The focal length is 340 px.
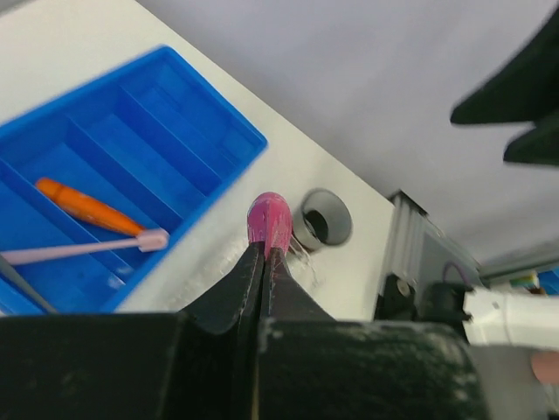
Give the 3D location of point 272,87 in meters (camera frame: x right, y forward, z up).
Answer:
(-0.009, 0.673, 0.248)

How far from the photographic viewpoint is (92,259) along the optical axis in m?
0.391

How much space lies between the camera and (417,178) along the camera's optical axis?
2.369ft

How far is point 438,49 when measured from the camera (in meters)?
0.528

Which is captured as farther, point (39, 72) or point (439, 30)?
point (439, 30)

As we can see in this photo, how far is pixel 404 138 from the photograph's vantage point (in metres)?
0.662

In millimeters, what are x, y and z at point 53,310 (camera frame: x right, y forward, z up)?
(-214, 325, -92)

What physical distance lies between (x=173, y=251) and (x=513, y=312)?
1.459 ft

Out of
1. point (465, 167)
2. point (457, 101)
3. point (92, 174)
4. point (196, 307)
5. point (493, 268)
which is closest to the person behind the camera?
point (196, 307)

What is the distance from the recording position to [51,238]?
37.9 cm

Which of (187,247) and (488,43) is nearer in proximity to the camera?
(187,247)

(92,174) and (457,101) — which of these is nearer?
(92,174)

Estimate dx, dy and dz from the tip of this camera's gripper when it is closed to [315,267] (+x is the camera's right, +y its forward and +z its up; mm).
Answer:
(67, 413, -70)

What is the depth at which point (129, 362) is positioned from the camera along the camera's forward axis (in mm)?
31

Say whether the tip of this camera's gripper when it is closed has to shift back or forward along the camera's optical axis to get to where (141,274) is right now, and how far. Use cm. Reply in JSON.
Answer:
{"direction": "forward", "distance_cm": 18.5}

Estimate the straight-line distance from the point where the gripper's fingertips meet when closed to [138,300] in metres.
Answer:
0.314

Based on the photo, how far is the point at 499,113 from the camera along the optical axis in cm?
24.0

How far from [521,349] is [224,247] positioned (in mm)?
744

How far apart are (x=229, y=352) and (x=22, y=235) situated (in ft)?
1.366

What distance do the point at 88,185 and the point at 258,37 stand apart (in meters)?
0.390

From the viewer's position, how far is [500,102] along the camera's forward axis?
0.235m

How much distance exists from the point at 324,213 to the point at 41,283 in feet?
1.172

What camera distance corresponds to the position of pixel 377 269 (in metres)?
0.633

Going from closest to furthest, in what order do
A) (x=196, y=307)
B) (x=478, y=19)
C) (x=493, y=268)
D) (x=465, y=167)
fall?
(x=196, y=307), (x=478, y=19), (x=465, y=167), (x=493, y=268)

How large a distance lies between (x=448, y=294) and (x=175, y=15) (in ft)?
2.174

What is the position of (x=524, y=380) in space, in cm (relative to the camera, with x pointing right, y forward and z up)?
(53.7, 73.9, -36.1)

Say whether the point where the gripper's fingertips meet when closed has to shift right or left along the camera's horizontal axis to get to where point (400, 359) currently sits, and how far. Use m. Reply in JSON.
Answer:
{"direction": "right", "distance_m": 0.016}
